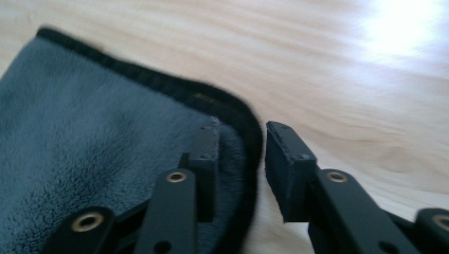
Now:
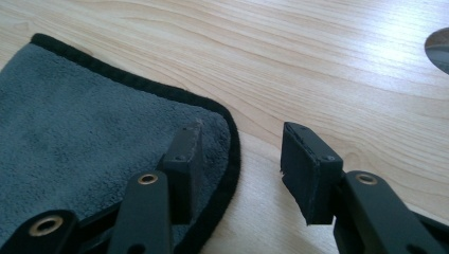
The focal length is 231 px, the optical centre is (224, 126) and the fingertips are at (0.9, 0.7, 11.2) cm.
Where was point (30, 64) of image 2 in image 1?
[37, 60]
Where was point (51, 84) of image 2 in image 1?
[60, 81]
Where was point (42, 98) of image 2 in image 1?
[52, 97]
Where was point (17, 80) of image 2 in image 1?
[25, 79]
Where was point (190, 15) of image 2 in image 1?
[205, 1]
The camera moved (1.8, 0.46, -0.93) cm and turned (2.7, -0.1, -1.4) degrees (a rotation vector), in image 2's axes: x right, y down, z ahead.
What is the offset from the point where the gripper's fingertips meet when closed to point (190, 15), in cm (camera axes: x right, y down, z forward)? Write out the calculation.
Match in image 1: (205, 1)
Lens distortion: small
Corrected for the turn = (205, 1) rotated by (-2.7, 0.1, 1.4) degrees = (209, 14)
Disparity in x = 209 − 190 = 19 px
Pixels from centre = 209 − 224 = -15 px
Depth = (focal length × move right − pixels from centre × move ahead) ÷ disparity = (231 × 1.8 − (-15) × (-0.93)) ÷ 19 = (415.8 − 13.95) ÷ 19 = 401.85 ÷ 19 = 21.2 cm
Right of the camera = (x − centre x) × depth ÷ focal length = (190 − 224) × 21.2 ÷ 231 = -3.1 cm
Down from the camera = (y − centre y) × depth ÷ focal length = (15 − 126) × 21.2 ÷ 231 = -10.2 cm
From the fingertips = (right, down, depth) − fingertips = (-3.1, -10.2, 21.2) − (0.9, 0.7, 11.2) = (-4.0, -10.9, 10.0) cm
Would the fingertips close on that exact spot? no
